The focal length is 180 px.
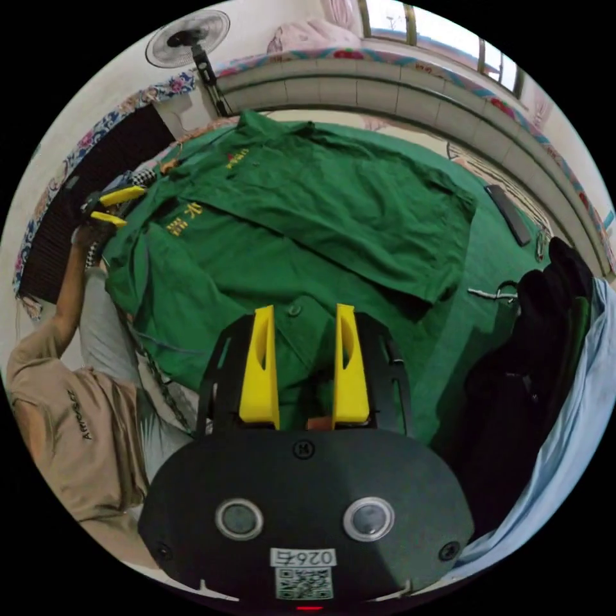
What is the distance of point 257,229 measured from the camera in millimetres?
451

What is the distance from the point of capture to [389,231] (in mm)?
392

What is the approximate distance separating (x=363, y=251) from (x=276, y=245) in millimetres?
211

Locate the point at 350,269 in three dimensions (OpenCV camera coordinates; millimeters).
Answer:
(91, -93, 388)

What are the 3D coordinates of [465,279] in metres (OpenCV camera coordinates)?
(0.399, -0.082, 0.354)

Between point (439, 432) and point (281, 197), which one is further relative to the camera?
point (281, 197)

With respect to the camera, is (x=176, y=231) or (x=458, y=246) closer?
(x=458, y=246)

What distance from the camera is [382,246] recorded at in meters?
0.39

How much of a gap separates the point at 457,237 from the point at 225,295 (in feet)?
2.07

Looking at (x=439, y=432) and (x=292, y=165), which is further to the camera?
(x=292, y=165)

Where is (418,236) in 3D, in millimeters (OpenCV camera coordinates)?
(269, -185, 376)

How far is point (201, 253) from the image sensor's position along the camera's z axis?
0.47 m

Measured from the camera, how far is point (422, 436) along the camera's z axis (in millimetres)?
290

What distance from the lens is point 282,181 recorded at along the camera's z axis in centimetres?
49.4

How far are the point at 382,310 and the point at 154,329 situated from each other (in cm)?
60.4

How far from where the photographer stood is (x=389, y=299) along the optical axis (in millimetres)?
367

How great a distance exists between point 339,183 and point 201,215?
46.4 cm

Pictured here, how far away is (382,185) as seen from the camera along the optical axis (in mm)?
423

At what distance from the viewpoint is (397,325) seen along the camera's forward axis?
1.157 feet

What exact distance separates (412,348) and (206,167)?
99.3 centimetres

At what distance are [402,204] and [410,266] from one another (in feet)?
0.62
